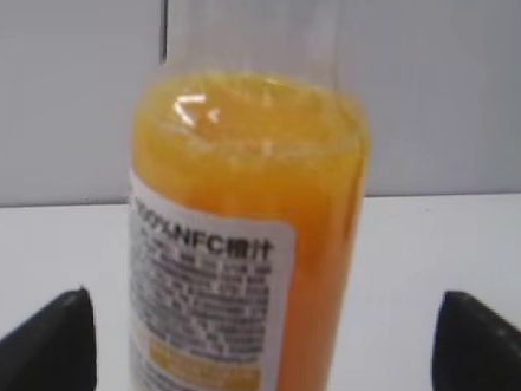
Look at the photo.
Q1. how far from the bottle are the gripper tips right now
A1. 0.020 metres.

